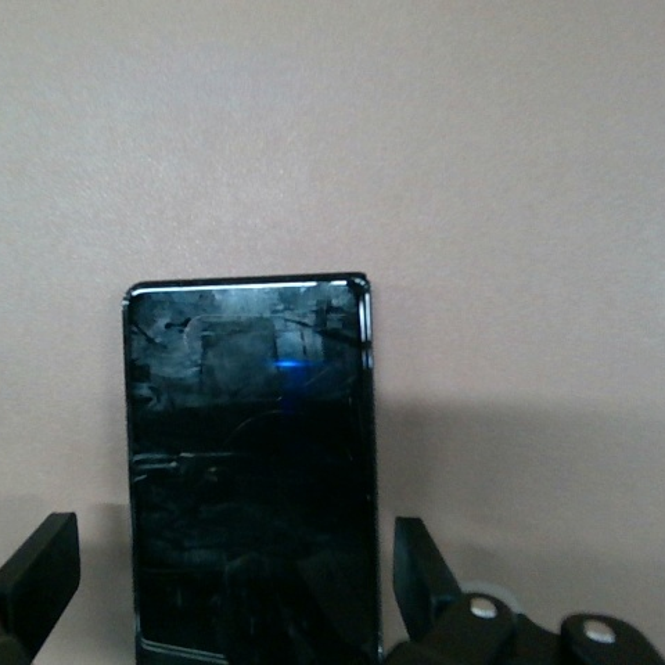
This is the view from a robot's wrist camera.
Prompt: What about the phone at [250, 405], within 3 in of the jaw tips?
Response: yep

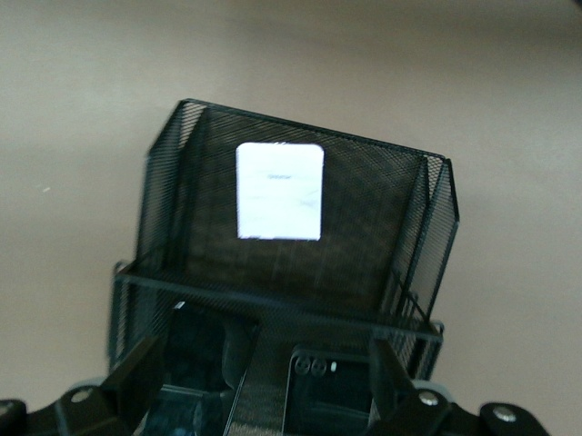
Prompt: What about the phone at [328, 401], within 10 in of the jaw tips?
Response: yep

